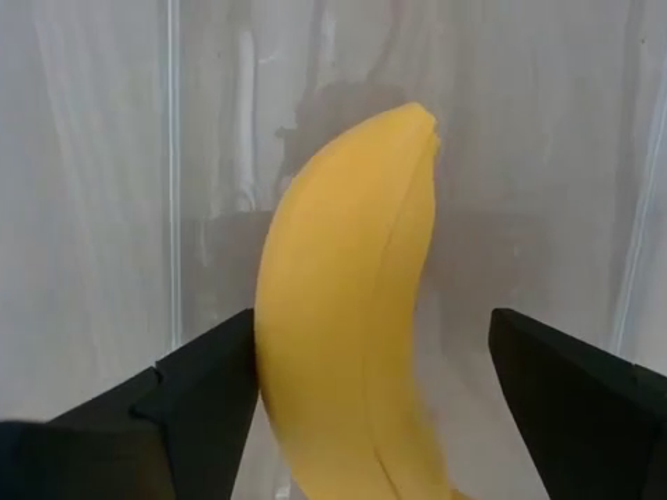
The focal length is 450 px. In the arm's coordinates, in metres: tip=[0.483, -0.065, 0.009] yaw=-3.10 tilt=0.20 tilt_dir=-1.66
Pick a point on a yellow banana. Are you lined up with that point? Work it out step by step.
Yellow banana: at (350, 278)
Going straight down, the gripper lands at: (381, 332)
Error right in the picture ~ -0.009 m
Error up in the picture ~ 0.018 m
Picture right, in the arm's axes = (cos(yaw), sin(yaw)) = (cos(-3.10), sin(-3.10)) = (-0.999, -0.042)
Picture up, in the arm's axes = (-sin(yaw), cos(yaw)) = (0.042, -0.999)
Move = error right * picture right + error up * picture up = -0.009 * (-0.999, -0.042) + 0.018 * (0.042, -0.999) = (0.010, -0.018) m
Target = tip + move = (0.483, -0.065) + (0.010, -0.018) = (0.493, -0.083) m
Length of the move = sqrt(0.010**2 + (-0.018)**2) = 0.021 m
Lined up (within 0.02 m)? 0.021 >= 0.02, so no
